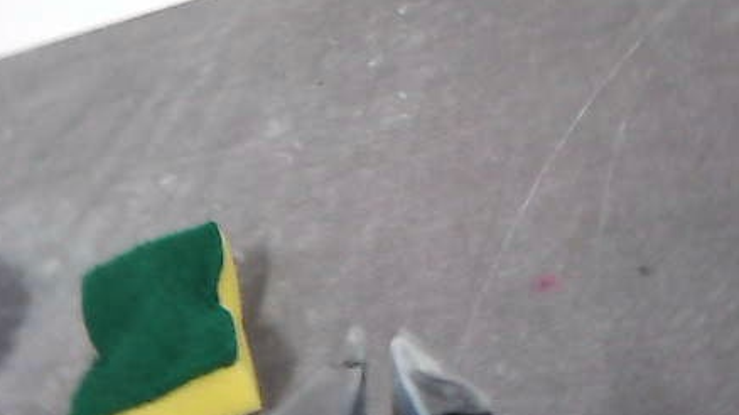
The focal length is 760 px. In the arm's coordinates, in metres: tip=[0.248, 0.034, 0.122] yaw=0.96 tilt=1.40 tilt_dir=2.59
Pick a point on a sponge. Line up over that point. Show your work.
Sponge: at (166, 328)
Spot straight below the gripper: below the picture
Gap right in the picture ≈ -0.113 m
Gap up in the picture ≈ 0.132 m
Picture right, in the arm's axes = (cos(yaw), sin(yaw)) = (cos(0.96), sin(0.96)) = (0.574, 0.819)
Picture up, in the arm's axes = (-sin(yaw), cos(yaw)) = (-0.819, 0.574)
Move = gap right × picture right + gap up × picture up = -0.113 × (0.574, 0.819) + 0.132 × (-0.819, 0.574) = (-0.173, -0.017) m
New position = tip + move = (0.248, 0.034) + (-0.173, -0.017) = (0.075, 0.017) m
Distance to move = √((-0.173)² + (-0.017)²) = 0.174 m
Lined up already (within 0.02 m)? 0.174 ≥ 0.02, so no
